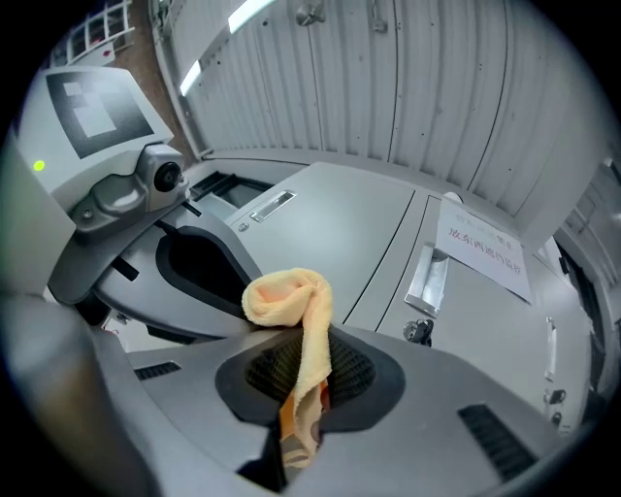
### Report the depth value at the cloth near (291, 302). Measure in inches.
Approximately 3.5 inches

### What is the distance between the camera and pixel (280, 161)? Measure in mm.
Approximately 1688 millimeters

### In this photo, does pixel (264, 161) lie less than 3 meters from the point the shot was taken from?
Yes

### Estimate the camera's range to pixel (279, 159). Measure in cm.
Approximately 168.6 centimeters

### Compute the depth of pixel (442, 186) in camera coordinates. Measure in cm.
Approximately 87.8 centimeters

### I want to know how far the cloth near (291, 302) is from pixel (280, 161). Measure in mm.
Approximately 2011 millimeters

